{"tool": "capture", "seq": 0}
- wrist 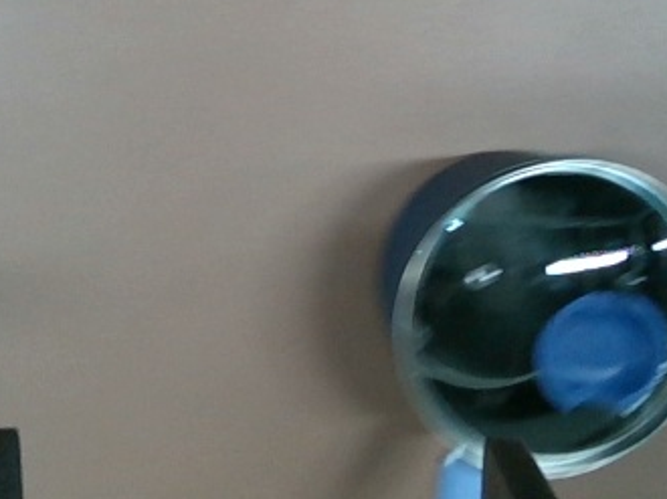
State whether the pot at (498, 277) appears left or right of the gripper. right
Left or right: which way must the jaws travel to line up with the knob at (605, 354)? right
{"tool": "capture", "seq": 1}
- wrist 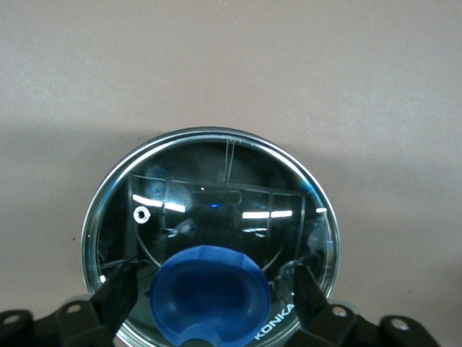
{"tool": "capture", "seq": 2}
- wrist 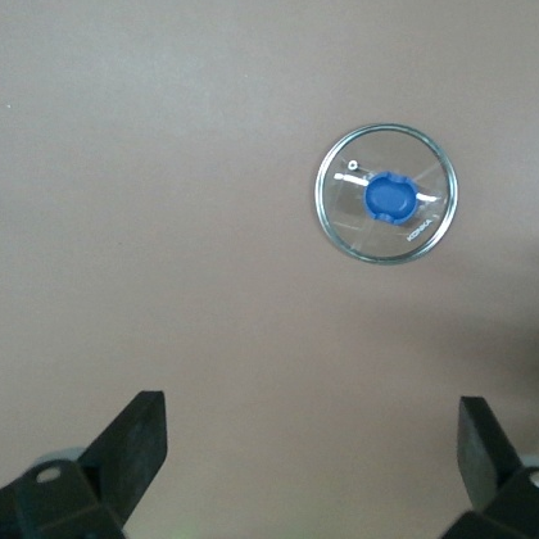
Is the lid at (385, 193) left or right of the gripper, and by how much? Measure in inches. 2.2 right
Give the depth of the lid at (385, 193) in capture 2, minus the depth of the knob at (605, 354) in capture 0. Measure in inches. 7.7
